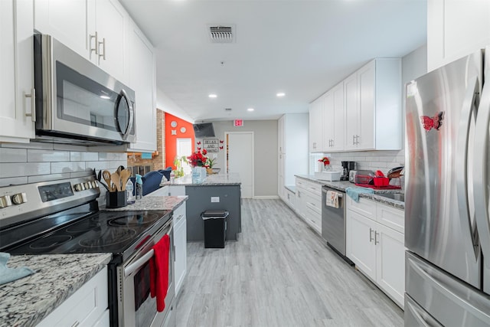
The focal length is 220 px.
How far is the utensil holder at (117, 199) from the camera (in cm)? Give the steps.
Endpoints: (105, 199), (127, 199)
Real size: about 16.7 cm
Apparent size = 127 - 105 = 22 px
Depth = focal length * real size / apparent size = 220 * 16.7 / 22 = 167.0 cm
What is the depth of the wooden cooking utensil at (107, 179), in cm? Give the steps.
Endpoints: (105, 170), (110, 191)
Real size: about 17.1 cm
Apparent size = sqrt((110 - 105)^2 + (191 - 170)^2) = 22 px
Depth = focal length * real size / apparent size = 220 * 17.1 / 22 = 171.0 cm
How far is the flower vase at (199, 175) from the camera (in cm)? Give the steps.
Endpoints: (198, 166), (198, 183)
Real size: about 29.4 cm
Apparent size = 183 - 166 = 17 px
Depth = focal length * real size / apparent size = 220 * 29.4 / 17 = 380.5 cm
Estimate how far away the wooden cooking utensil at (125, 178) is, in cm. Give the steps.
Endpoints: (125, 168), (125, 190)
Real size: about 17.5 cm
Apparent size = 190 - 168 = 22 px
Depth = focal length * real size / apparent size = 220 * 17.5 / 22 = 175.0 cm
